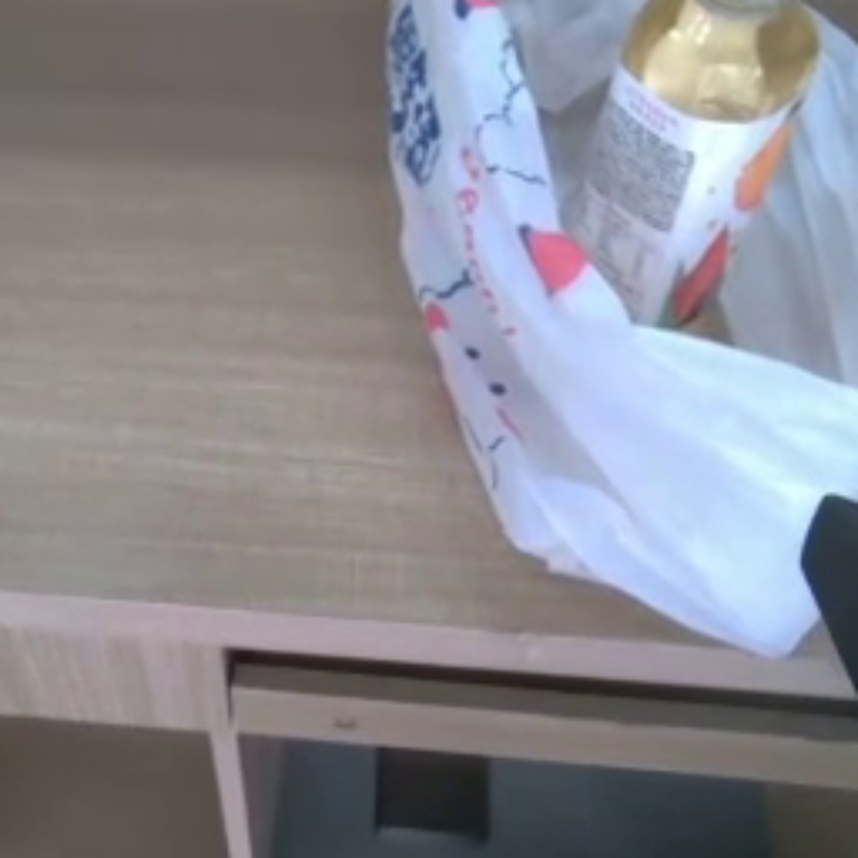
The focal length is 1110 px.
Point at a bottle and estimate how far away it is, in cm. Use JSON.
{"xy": [712, 82], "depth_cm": 37.8}
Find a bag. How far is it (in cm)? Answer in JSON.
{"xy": [665, 447], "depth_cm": 34.4}
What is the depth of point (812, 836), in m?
0.983
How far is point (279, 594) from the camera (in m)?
0.411
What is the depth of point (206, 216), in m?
0.529
